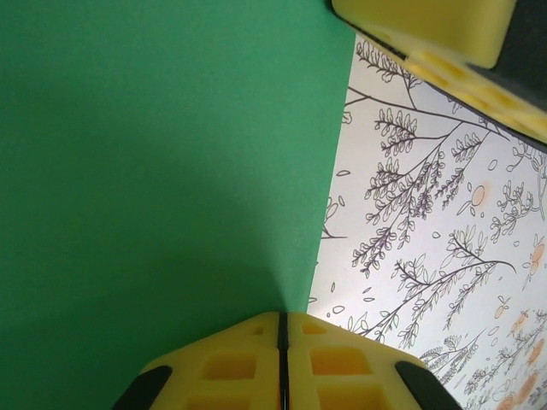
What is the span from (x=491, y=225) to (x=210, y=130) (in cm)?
14.0

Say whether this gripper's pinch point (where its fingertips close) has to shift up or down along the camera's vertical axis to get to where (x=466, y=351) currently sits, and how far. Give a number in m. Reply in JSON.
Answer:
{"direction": "down", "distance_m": 0.043}

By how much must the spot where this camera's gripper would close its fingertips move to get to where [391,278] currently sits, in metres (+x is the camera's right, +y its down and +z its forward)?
(0.039, -0.009, 0.024)

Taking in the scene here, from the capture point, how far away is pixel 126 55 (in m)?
0.056

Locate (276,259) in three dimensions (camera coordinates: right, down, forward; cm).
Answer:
(0.0, 1.4, 8.5)

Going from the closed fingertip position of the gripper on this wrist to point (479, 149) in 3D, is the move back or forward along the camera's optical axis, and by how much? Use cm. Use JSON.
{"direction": "forward", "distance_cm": 3.2}

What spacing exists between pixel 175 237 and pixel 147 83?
1.20 inches

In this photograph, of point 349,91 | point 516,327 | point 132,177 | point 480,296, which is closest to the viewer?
point 132,177

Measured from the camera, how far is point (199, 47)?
0.061 meters

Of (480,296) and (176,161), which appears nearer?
(176,161)

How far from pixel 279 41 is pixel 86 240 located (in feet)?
0.179

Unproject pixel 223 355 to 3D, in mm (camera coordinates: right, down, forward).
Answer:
(-11, 31, 69)

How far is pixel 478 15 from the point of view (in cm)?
4.7

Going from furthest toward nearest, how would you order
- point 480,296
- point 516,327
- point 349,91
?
point 516,327
point 480,296
point 349,91

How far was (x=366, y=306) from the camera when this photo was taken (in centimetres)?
11.5

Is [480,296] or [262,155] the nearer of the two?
[262,155]

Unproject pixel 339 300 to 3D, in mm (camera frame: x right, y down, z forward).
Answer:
(20, 30, 106)

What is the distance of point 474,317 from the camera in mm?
167

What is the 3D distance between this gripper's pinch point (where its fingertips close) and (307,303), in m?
0.010

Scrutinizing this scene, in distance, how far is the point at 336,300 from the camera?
10.5cm

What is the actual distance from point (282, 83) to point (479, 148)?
0.304 ft

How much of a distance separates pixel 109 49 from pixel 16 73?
14 millimetres

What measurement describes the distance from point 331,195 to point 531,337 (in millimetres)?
234

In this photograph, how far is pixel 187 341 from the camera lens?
0.254ft

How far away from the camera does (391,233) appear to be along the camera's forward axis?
0.363 ft

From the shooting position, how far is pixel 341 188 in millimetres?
93
